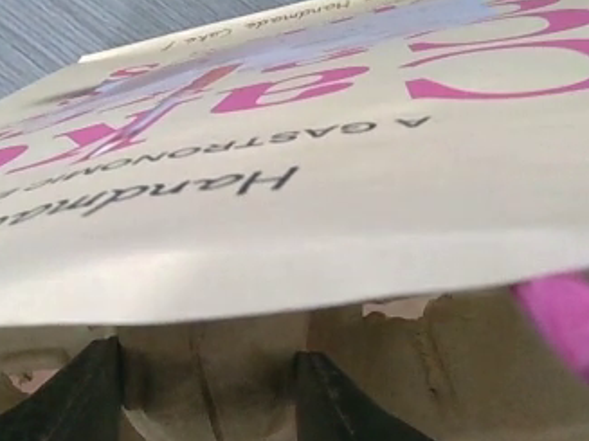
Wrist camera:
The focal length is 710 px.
farther object (point <236, 351> | point <94, 409>) ... point <236, 351>
range point <478, 391> to point <236, 351> ... 63 millimeters
point <110, 359> camera range ... 128 millimeters
estimated 3D distance, point <110, 359> to point <478, 411> ... 90 millimeters
3D distance between point <94, 409> and point <90, 18> ... 270 millimeters
